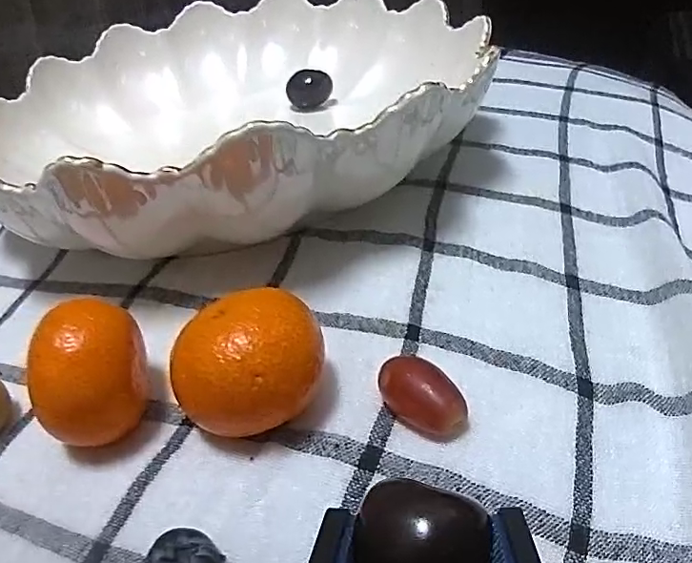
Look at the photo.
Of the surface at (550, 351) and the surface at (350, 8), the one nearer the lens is the surface at (550, 351).
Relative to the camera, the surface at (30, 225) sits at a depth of 0.21 m.
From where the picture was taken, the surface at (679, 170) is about 0.28 m away.
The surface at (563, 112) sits 0.34 m from the camera.
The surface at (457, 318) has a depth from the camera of 0.20 m.
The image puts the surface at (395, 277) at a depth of 0.23 m.
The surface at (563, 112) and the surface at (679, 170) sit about 0.09 m from each other.
